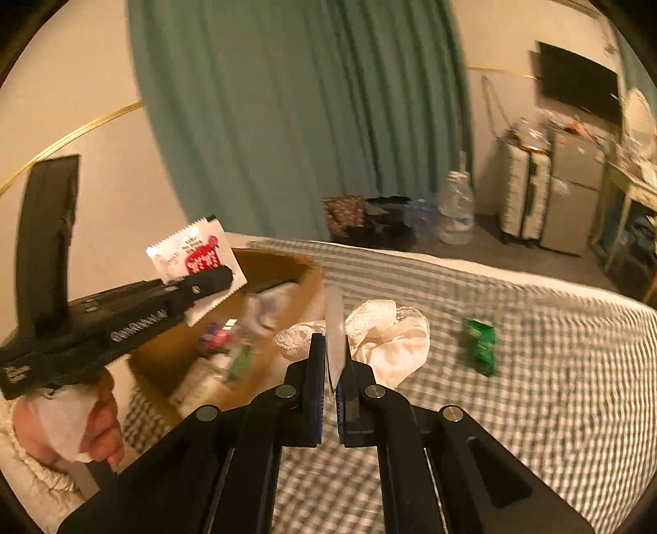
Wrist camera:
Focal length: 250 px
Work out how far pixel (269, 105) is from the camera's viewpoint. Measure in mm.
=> From where the picture was taken, pixel (269, 105) is about 1016 millimetres away.
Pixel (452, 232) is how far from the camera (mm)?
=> From where the picture was taken, pixel (452, 232) is about 1415 millimetres away.
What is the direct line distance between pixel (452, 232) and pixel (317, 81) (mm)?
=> distance from pixel (452, 232) to pixel (317, 81) is roughly 1310 millimetres
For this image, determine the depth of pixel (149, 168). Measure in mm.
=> Pixel (149, 168) is at a depth of 600 millimetres.
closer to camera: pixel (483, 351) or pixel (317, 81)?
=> Between pixel (483, 351) and pixel (317, 81), the one closer to the camera is pixel (483, 351).
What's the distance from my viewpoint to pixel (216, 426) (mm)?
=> Looking through the camera, pixel (216, 426) is about 63 millimetres away.
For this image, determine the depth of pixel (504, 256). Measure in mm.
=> The camera's distance to pixel (504, 256) comes out to 1285 millimetres.
